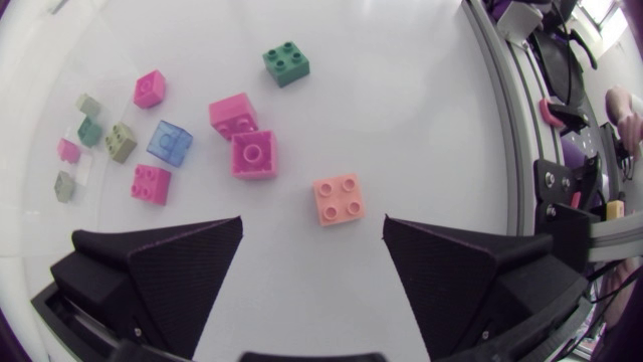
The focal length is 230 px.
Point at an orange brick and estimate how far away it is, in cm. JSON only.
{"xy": [339, 199], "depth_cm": 15.2}
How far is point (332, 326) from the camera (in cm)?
14.6
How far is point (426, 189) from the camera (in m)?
0.171
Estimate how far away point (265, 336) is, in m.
0.144
